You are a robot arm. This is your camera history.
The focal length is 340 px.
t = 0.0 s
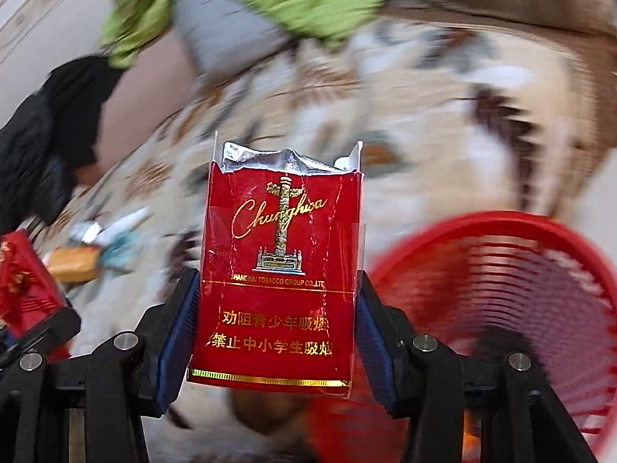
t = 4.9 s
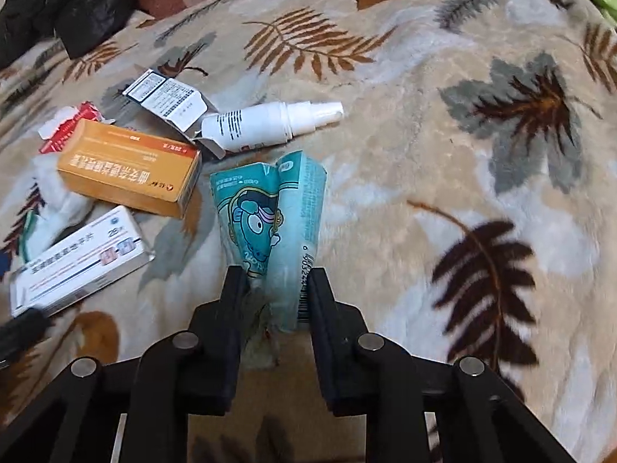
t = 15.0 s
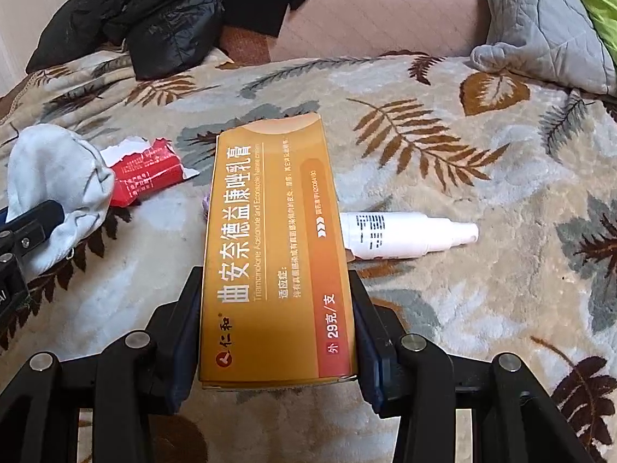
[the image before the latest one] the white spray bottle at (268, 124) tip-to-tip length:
10 centimeters.
